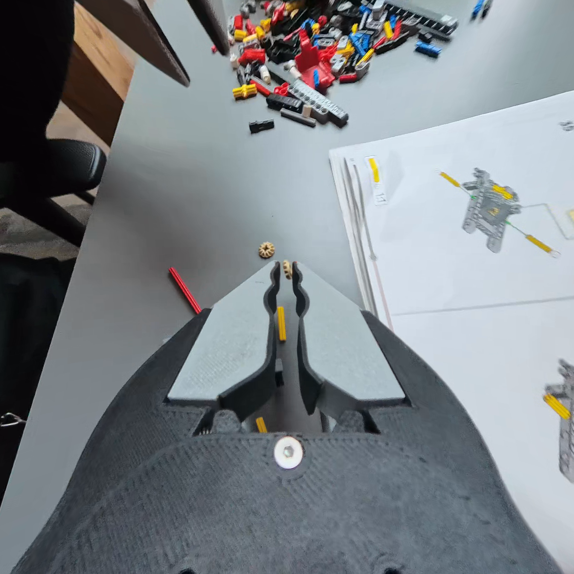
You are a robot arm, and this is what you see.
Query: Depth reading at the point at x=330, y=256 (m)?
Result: 0.179
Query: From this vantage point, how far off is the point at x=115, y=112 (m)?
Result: 0.743
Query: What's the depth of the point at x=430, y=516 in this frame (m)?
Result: 0.042
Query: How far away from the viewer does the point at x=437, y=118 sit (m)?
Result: 0.198
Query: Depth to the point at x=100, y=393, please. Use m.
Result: 0.182
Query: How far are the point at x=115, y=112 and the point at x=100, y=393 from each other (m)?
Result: 0.921
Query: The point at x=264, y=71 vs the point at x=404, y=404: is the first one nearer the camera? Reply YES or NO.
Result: NO
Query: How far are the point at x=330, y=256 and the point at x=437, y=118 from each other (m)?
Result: 0.148
